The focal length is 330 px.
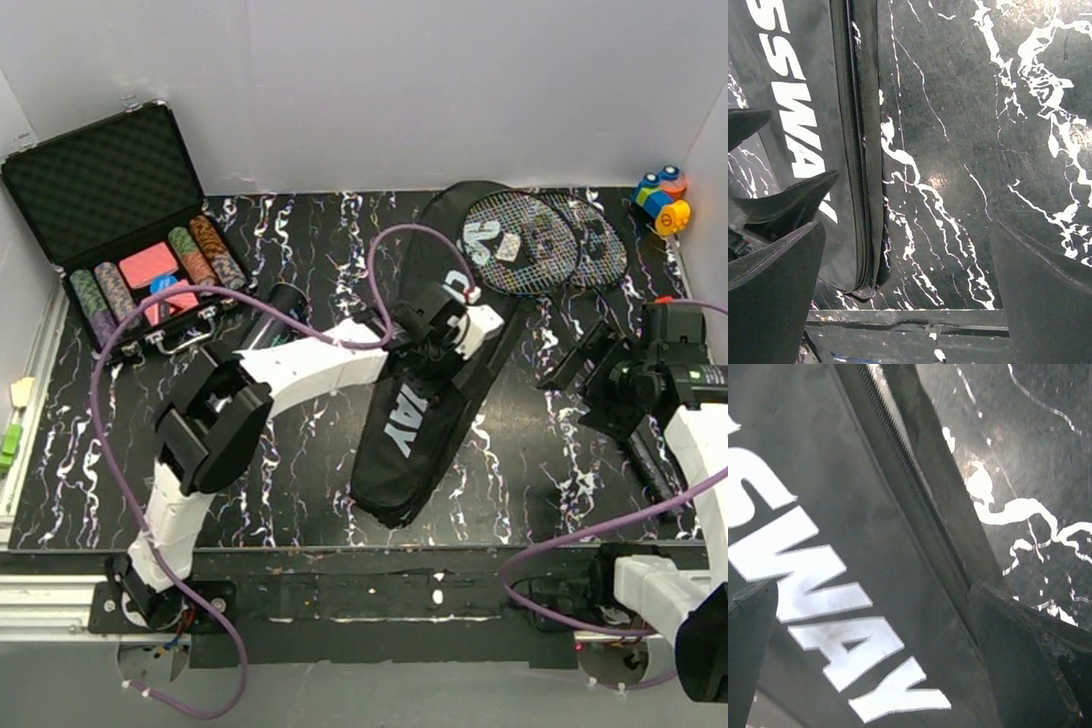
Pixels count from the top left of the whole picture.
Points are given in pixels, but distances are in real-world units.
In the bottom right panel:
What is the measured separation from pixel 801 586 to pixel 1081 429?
17.1 cm

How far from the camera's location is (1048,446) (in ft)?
0.595

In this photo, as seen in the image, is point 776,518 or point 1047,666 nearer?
point 1047,666

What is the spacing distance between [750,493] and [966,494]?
0.113m

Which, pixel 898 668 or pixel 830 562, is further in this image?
pixel 898 668

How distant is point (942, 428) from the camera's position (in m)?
0.170

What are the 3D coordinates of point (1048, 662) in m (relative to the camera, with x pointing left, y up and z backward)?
(-0.035, -0.029, -0.085)

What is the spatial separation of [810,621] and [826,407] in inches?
4.47

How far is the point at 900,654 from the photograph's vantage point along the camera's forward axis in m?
0.194

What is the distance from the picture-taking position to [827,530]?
0.171 meters

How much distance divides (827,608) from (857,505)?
0.060 m

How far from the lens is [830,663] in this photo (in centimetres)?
18.9

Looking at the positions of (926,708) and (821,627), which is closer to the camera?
(821,627)

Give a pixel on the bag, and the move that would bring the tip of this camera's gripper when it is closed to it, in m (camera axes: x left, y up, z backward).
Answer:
[790,478], offset (0.043, 0.053, -0.012)

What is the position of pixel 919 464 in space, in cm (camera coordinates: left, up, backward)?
(-0.4, 4.2, -17.3)

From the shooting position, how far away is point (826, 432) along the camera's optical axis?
0.156m

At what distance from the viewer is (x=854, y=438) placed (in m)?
0.159

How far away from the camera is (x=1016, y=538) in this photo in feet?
0.633
